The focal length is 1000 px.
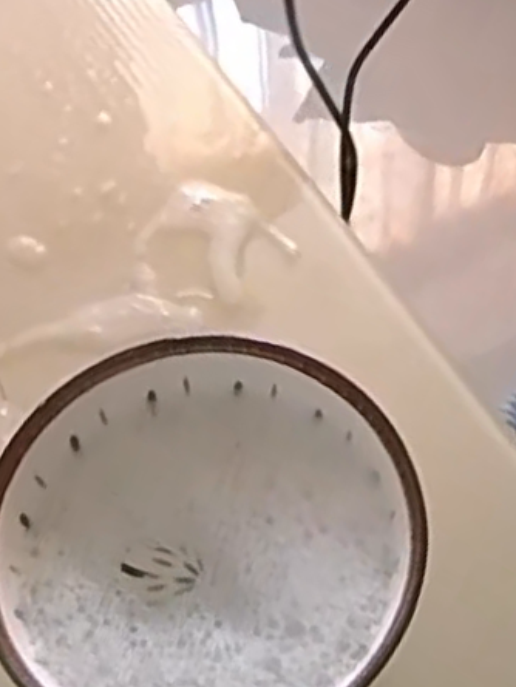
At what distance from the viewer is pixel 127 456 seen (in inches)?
12.98

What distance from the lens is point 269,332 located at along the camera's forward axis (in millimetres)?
411

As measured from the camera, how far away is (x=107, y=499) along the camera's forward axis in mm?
322

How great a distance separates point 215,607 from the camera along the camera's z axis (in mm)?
297

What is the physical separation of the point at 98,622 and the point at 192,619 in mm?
28

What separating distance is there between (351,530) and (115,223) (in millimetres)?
211

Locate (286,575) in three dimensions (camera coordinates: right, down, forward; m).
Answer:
(0.008, 0.069, 0.300)

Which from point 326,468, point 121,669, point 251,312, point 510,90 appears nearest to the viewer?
point 121,669

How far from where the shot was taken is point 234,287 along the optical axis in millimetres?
427

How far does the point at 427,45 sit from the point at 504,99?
146 millimetres

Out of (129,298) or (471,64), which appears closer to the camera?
(129,298)

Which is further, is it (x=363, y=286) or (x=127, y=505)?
(x=363, y=286)

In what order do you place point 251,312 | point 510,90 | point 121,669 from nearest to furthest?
point 121,669, point 251,312, point 510,90

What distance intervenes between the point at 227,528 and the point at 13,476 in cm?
6.8

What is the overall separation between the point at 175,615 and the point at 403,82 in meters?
1.379

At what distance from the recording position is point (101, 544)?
31.4 centimetres

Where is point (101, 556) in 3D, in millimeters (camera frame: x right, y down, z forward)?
(-49, 66, 313)

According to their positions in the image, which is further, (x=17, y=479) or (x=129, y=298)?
(x=129, y=298)

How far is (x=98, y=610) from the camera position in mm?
298

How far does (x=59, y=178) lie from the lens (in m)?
0.473

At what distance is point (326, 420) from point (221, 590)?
6.4 cm

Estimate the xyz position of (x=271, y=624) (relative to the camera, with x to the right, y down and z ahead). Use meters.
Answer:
(0.004, 0.081, 0.291)

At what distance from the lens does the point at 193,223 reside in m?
0.450
